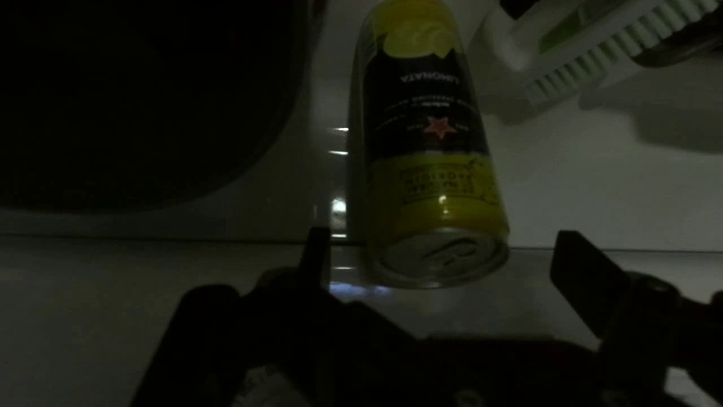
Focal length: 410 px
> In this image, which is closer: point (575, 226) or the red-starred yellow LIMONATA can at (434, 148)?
The red-starred yellow LIMONATA can at (434, 148)
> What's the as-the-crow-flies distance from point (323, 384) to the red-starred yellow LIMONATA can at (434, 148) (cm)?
9.3 cm
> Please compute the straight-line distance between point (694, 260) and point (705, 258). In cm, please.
0.9 cm
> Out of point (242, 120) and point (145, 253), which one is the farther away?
Point (145, 253)
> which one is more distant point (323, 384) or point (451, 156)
Point (451, 156)
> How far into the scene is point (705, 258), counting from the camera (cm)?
21.6 cm
